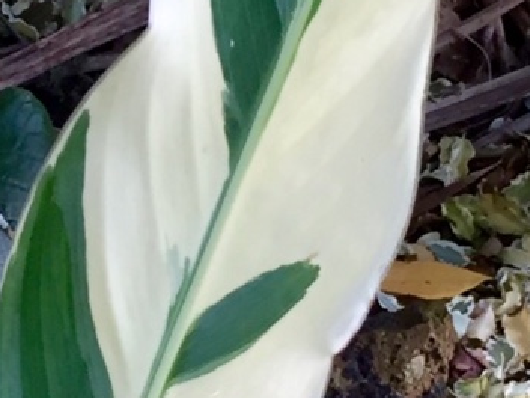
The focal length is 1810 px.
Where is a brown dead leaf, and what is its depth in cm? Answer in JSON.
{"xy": [429, 279], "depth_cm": 93.8}
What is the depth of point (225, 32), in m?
0.585
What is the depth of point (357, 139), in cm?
56.2
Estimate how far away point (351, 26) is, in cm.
56.6
